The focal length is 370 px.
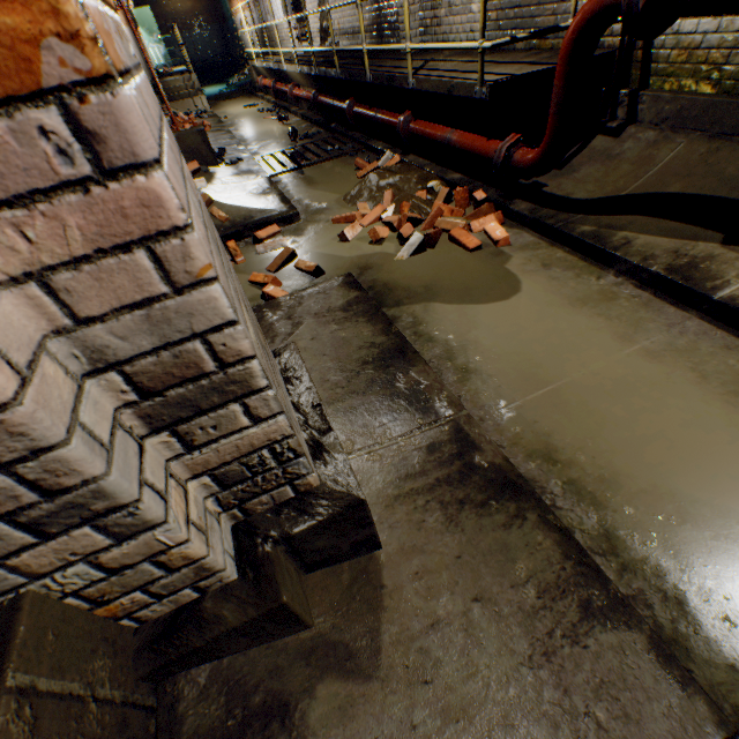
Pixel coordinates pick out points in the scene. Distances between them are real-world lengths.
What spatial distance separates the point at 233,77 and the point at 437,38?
18.4 m

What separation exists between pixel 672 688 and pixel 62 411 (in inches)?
64.3

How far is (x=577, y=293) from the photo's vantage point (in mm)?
2549

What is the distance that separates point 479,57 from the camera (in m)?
3.12

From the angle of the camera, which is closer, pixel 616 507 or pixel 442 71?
pixel 616 507

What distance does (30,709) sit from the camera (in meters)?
0.62

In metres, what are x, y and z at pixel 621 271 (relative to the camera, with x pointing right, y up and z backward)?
(1.78, 0.69, -2.61)

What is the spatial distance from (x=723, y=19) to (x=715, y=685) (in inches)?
164

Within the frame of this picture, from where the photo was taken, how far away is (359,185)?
14.5 feet

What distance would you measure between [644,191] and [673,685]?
11.0 ft

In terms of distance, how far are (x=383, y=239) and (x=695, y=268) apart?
2.38 m

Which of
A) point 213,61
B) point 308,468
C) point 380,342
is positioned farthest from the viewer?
point 213,61

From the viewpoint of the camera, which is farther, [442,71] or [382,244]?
[442,71]

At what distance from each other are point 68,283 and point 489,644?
1.41m

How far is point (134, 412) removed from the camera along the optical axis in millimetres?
747

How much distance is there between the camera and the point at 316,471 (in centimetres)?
119

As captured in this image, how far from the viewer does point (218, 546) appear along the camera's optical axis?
3.12ft

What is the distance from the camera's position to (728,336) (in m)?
2.08

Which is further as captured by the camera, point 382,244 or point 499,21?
point 499,21

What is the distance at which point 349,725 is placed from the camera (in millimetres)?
968

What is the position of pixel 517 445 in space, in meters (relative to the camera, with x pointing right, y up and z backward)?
(0.72, -0.37, -1.80)

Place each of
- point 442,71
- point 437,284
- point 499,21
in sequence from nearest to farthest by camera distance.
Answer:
point 437,284 < point 442,71 < point 499,21

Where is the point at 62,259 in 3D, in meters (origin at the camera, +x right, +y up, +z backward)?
(-0.45, 0.16, -0.55)
